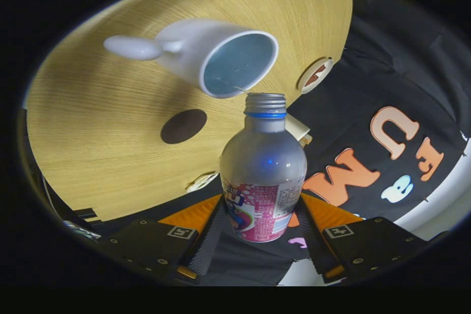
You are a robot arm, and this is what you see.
dist the bottle at x=263, y=171 to the dark round coaster at x=184, y=125? Answer in a sentence.
Answer: The real-world distance between the bottle and the dark round coaster is approximately 23.9 cm.
How wide is the bottle where the fingers would close on it? Answer in a sentence.
Answer: Measured across, the bottle comes to 6.3 cm.
How far away from the viewer does the dark round coaster sit? Answer in a sentence.
Answer: The picture puts the dark round coaster at a depth of 28.8 cm.
Give me the range from the camera to the bottle. Answer in a sentence.
Answer: The bottle lies at roughly 10.0 cm from the camera.
